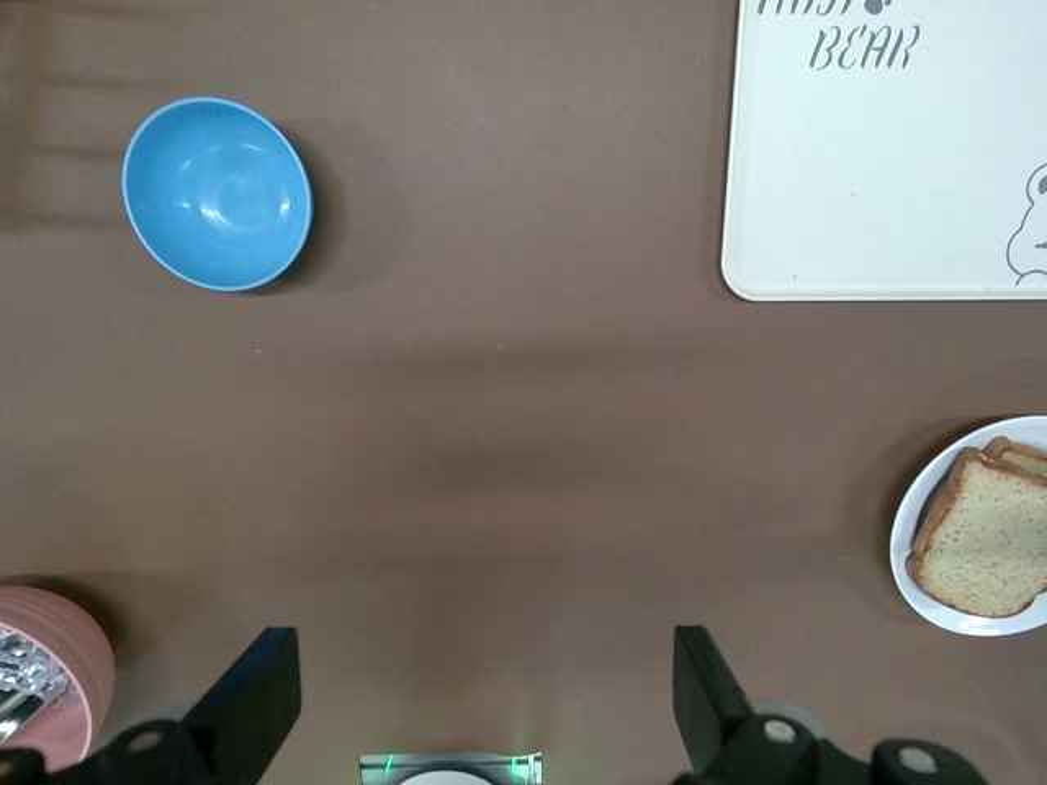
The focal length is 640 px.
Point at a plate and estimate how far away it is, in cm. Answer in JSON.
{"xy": [1023, 429], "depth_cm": 54.9}
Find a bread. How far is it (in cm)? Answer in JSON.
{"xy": [979, 547], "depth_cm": 55.1}
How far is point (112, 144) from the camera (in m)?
0.490
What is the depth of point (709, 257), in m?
0.525
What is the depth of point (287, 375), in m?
0.545
